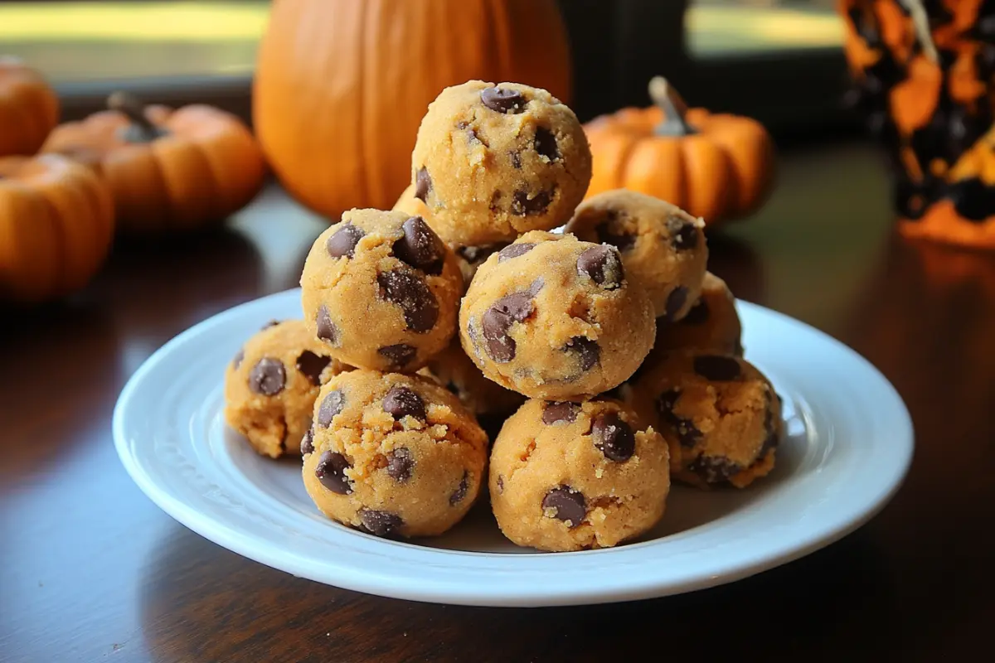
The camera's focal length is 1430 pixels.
What is the distance between the camera and the chocolate chip at (504, 322)?
Answer:
0.30 m
How far is the chocolate chip at (504, 322) to the chocolate chip cookie ball at (555, 318)?
Answer:
0.01 m
Distance, the white ceramic plate at (478, 558) to the small orange pumpkin at (165, 162)?
Answer:
0.31 m
How far does the camera sit from the chocolate chip cookie ball at (555, 318)?
Answer:
0.30 m
Distance of the white ceramic plate from the lens?
Answer:
0.29 m
How much distance separates the camera from the surface at (31, 277)?
Answer:
0.47 m
